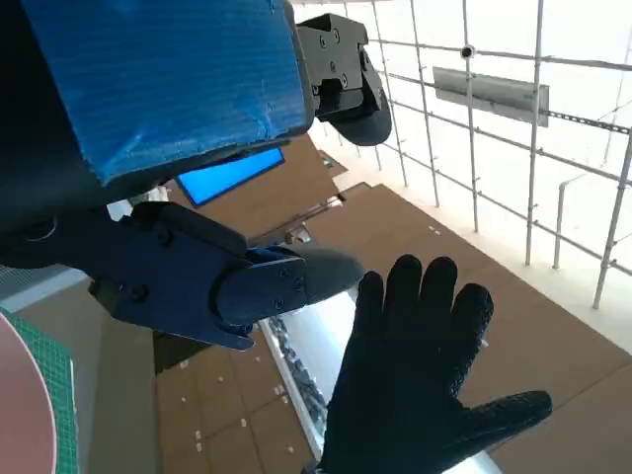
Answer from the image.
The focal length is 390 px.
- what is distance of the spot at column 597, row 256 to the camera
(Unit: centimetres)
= 262.5
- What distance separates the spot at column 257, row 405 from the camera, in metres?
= 2.500
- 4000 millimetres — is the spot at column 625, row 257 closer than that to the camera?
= yes
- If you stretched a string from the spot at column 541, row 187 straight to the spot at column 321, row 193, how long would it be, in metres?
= 2.086
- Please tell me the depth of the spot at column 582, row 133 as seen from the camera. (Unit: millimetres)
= 2514
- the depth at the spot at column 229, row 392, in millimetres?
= 2636
